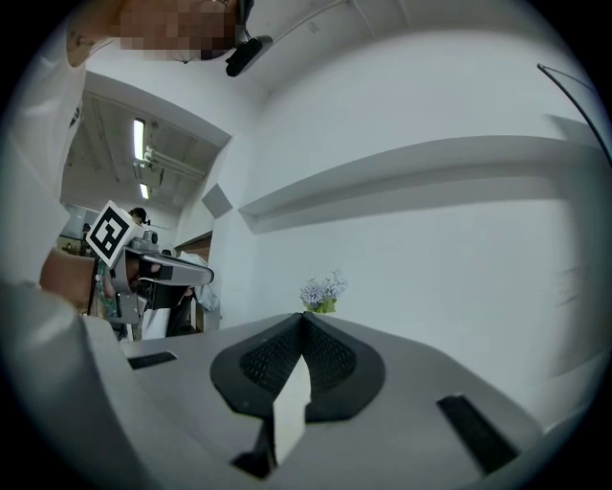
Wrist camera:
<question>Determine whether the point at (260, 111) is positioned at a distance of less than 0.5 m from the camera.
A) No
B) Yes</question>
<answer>A</answer>
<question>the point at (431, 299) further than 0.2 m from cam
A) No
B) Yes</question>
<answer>B</answer>
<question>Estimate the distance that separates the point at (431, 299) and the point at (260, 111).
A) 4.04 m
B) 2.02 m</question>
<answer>B</answer>
